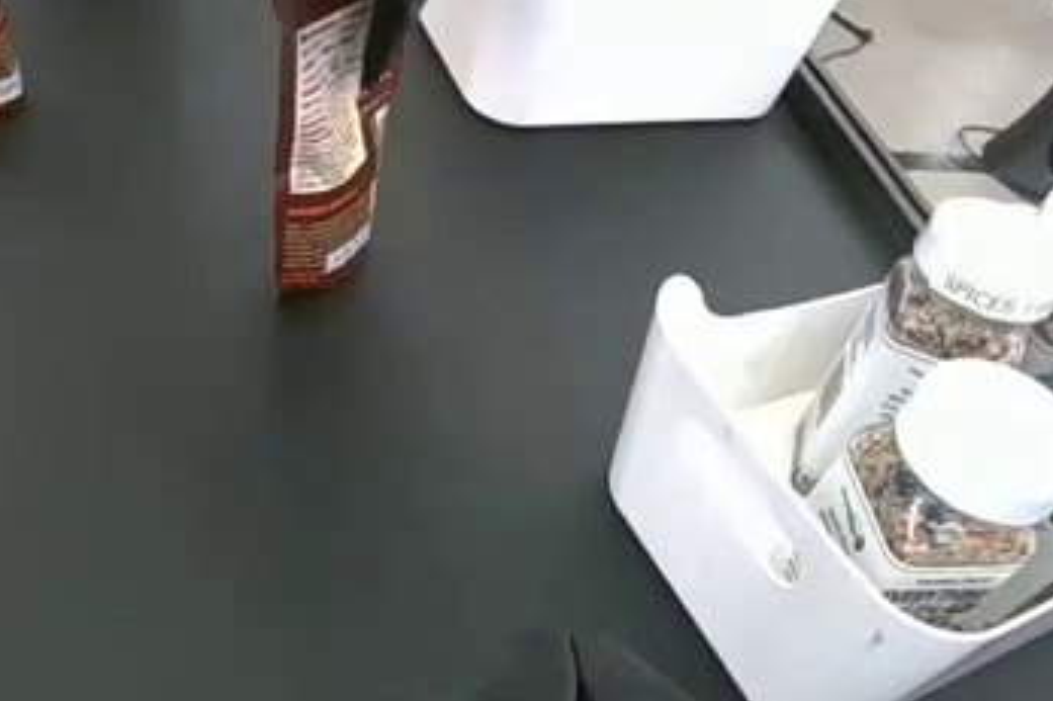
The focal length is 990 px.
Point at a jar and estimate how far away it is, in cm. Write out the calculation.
Position in the image: (933, 499)
Edge pixels: (900, 417), (1028, 559)
Span in pixels = sqrt((1028 - 900)^2 + (559 - 417)^2) = 191 px
Physical span ≈ 5.0 cm
Depth = focal length * physical span / span in pixels = 990 * 5.0 / 191 = 25.9 cm
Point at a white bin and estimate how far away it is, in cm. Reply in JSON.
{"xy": [581, 40], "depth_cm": 45.3}
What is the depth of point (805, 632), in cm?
27.2
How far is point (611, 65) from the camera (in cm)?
47.0
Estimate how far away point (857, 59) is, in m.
2.388
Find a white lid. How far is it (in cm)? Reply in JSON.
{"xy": [993, 438], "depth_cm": 24.2}
